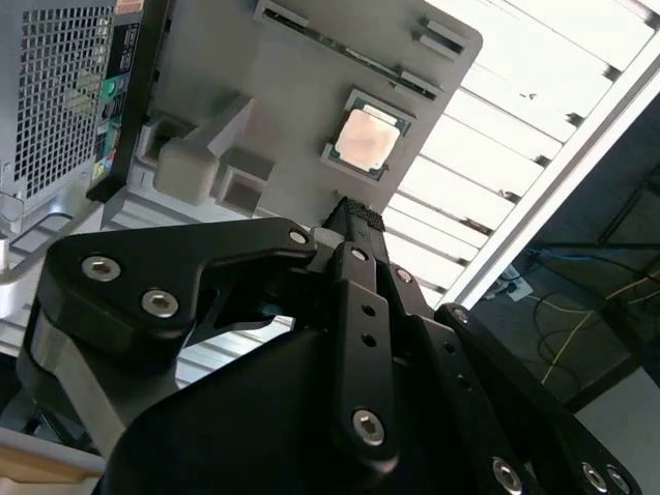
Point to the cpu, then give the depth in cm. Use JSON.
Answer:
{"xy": [368, 138], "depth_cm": 32.8}

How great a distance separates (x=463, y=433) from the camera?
0.073 meters

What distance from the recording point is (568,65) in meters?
0.314

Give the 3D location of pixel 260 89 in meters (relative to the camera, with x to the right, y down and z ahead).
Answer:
(-0.055, -0.126, 0.325)

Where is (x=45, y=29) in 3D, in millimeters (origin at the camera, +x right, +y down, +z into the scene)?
(-139, -107, 197)

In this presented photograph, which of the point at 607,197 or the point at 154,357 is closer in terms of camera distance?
the point at 154,357

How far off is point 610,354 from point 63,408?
193.5cm

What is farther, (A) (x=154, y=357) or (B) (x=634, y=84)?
(B) (x=634, y=84)

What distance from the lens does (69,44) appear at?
0.728 feet

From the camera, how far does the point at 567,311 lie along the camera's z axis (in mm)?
1471

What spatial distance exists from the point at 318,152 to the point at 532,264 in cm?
120.5

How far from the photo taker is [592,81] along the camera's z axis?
31.9 centimetres

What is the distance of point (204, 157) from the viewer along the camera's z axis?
0.716ft

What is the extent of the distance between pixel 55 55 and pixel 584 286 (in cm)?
156.8

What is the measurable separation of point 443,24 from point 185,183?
0.206 meters

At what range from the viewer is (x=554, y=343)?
1.568 m

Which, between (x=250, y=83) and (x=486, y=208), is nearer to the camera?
(x=250, y=83)

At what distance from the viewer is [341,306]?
0.092 m
